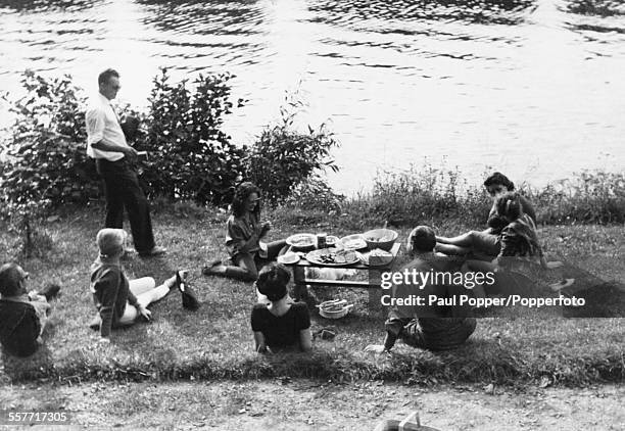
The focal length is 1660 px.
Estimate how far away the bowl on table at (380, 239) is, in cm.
1712.5
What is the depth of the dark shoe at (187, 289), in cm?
1667.2
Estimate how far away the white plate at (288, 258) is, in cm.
1656.2
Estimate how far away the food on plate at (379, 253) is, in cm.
1645.3
